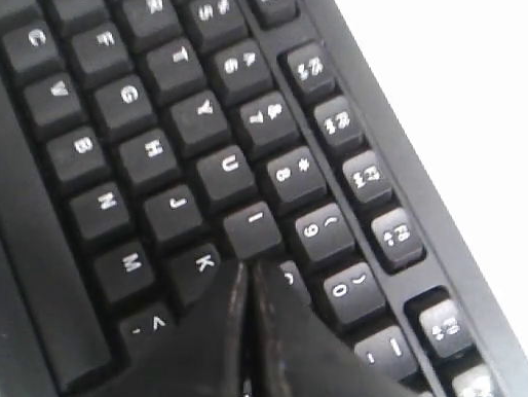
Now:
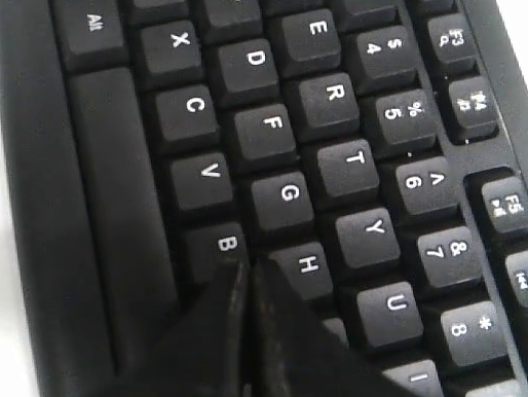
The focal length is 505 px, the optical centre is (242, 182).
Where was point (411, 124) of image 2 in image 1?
[222, 22]
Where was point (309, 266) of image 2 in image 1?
[155, 151]
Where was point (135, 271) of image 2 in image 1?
[10, 182]
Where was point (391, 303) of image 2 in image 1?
[226, 165]
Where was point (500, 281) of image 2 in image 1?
[314, 131]
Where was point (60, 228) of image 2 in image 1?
out of view
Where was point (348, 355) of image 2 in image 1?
on the gripper
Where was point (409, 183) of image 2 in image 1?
[227, 69]
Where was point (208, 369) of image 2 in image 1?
on the gripper
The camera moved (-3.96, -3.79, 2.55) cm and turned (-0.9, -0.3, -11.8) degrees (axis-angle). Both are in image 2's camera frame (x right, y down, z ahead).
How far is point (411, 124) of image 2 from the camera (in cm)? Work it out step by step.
Match in image 1: (222, 22)
Lens distortion: small
Without the rotation = (222, 22) rotated by (0.9, 0.3, 11.8) degrees = (259, 13)
Shift in x = 259 − 411 = -152 px
Pixels from centre = 259 − 242 = 17 px
Depth = (focal length × move right − pixels from centre × move ahead) / shift = (505 × (-3.96) − 17 × 2.55) / (-152) = (-1999.8 − 43.35) / (-152) = -2043.15 / (-152) = 13.4 cm
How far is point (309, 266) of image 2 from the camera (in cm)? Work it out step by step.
Match in image 1: (155, 151)
Lens distortion: small
Without the rotation = (155, 151) rotated by (0.9, 0.3, 11.8) degrees = (167, 126)
Shift in x = 167 − 309 = -142 px
Pixels from centre = 167 − 242 = -75 px
Depth = (focal length × move right − pixels from centre × move ahead) / shift = (505 × (-3.96) − (-75) × 2.55) / (-142) = (-1999.8 − (-191.25)) / (-142) = -1808.55 / (-142) = 12.7 cm
